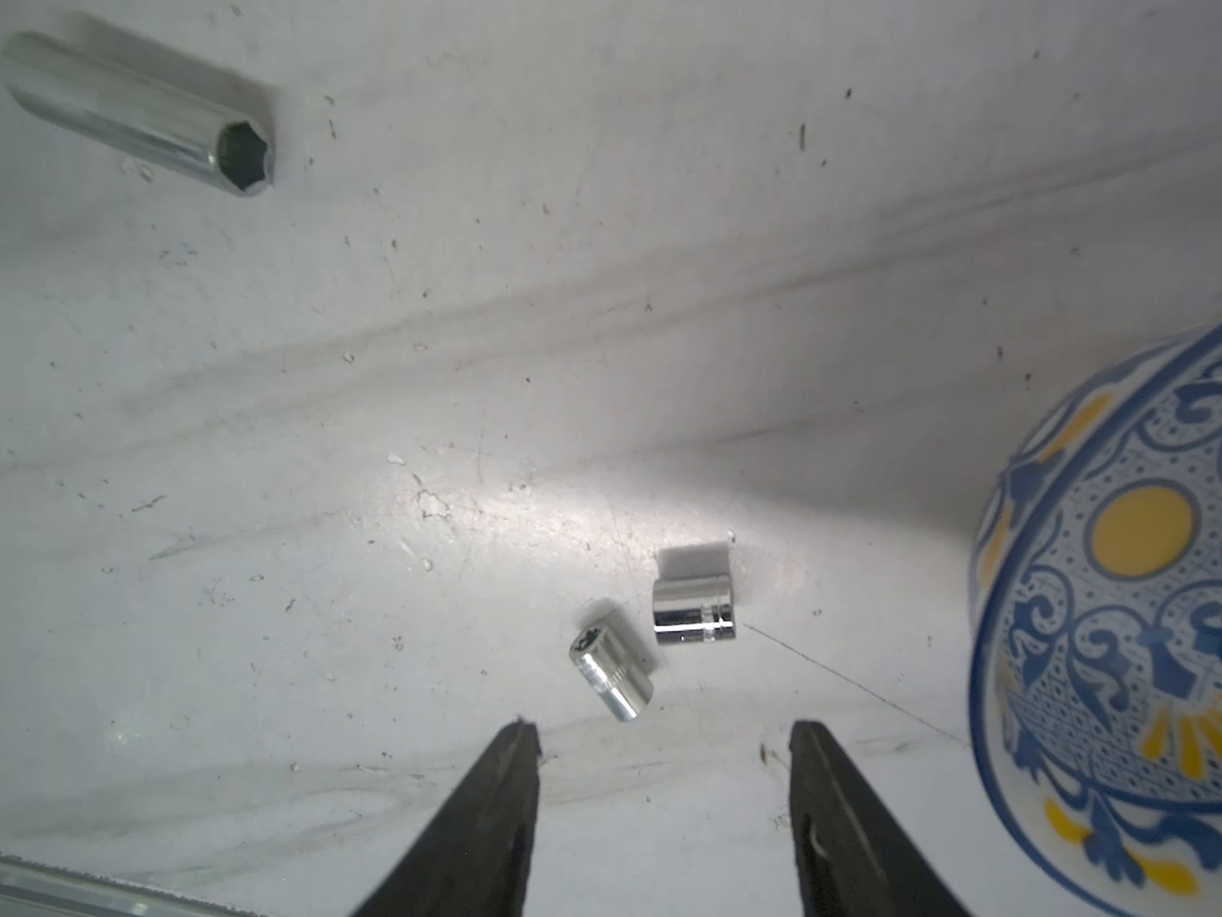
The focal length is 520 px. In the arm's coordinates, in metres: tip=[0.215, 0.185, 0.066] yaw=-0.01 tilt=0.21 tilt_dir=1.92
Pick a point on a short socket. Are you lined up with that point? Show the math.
Short socket: pixel (604, 662)
Where the gripper would land: (682, 610)
Error right in the picture: about -0.022 m
Error up in the picture: about -0.017 m
Picture right, in the arm's axes = (cos(yaw), sin(yaw)) = (cos(-0.01), sin(-0.01)) = (1.000, -0.010)
Picture up, in the arm's axes = (-sin(yaw), cos(yaw)) = (0.010, 1.000)
Move = error right * picture right + error up * picture up = -0.022 * (1.000, -0.010) + (-0.017) * (0.010, 1.000) = (-0.022, -0.017) m
Target = tip + move = (0.215, 0.185) + (-0.022, -0.017) = (0.193, 0.168) m
Length of the move = sqrt((-0.022)^2 + (-0.017)^2) = 0.028 m
Lined up (within 0.02 m)? 0.028 >= 0.02, so no
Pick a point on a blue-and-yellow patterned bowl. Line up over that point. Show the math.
Blue-and-yellow patterned bowl: pixel (1197, 563)
Where the gripper would land: (682, 610)
Error right in the picture: about 0.125 m
Error up in the picture: about 0.019 m
Picture right, in the arm's axes = (cos(yaw), sin(yaw)) = (cos(-0.01), sin(-0.01)) = (1.000, -0.010)
Picture up, in the arm's axes = (-sin(yaw), cos(yaw)) = (0.010, 1.000)
Move = error right * picture right + error up * picture up = 0.125 * (1.000, -0.010) + 0.019 * (0.010, 1.000) = (0.125, 0.018) m
Target = tip + move = (0.215, 0.185) + (0.125, 0.018) = (0.340, 0.203) m
Length of the move = sqrt(0.125^2 + 0.018^2) = 0.126 m
Lined up before moving (within 0.02 m)? 0.126 >= 0.02, so no
